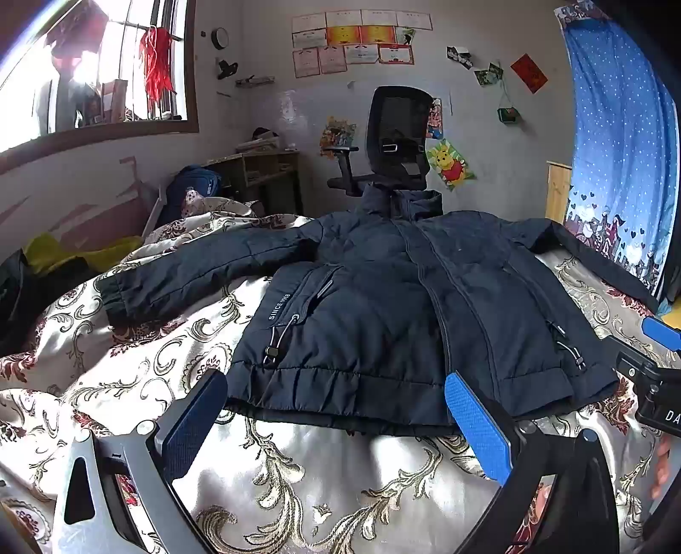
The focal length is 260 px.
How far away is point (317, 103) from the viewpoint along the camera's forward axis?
162.9 cm

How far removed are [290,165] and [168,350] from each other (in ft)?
5.534

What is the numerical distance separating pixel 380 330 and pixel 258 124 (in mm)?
2157

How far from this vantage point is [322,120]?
1.710 m

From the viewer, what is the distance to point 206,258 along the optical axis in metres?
0.443

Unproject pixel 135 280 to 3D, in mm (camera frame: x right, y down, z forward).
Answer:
(-379, -31, 384)

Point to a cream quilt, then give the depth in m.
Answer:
(299, 476), 0.173 m

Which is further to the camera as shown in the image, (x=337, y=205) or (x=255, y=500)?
(x=337, y=205)

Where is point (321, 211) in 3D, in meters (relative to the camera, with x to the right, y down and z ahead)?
(-0.130, -0.711, 2.107)

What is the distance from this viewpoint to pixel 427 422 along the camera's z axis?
19.7cm

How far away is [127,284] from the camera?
368mm

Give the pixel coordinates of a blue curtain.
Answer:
(621,141)

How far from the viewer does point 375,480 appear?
17.2 centimetres

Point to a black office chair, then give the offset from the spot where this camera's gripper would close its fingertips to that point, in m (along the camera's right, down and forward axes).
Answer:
[396,141], offset (0.295, -0.799, 0.975)

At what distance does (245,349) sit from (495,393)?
24.6cm

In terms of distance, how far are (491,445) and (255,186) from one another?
1237 millimetres

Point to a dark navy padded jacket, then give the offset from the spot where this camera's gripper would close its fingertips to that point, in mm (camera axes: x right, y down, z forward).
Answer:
[384,298], offset (53, -32, 161)

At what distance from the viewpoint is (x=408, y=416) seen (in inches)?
8.10

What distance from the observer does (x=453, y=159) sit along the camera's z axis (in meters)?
1.757

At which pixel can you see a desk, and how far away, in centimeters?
[258,171], 121.7 centimeters

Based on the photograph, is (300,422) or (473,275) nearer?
(300,422)

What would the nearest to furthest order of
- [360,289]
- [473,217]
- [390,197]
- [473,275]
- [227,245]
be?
1. [360,289]
2. [473,275]
3. [227,245]
4. [473,217]
5. [390,197]
